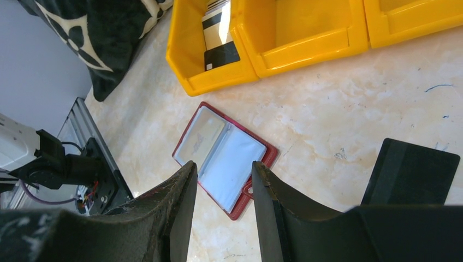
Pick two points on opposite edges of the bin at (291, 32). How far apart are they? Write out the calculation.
Real size ≈ 12.1 cm
Opposite edges: (242, 39), (365, 23)
Apparent size = √((365 − 242)² + (39 − 23)²) = 124 px
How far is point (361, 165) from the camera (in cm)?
22.7
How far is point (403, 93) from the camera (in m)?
0.22
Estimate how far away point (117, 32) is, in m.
0.46
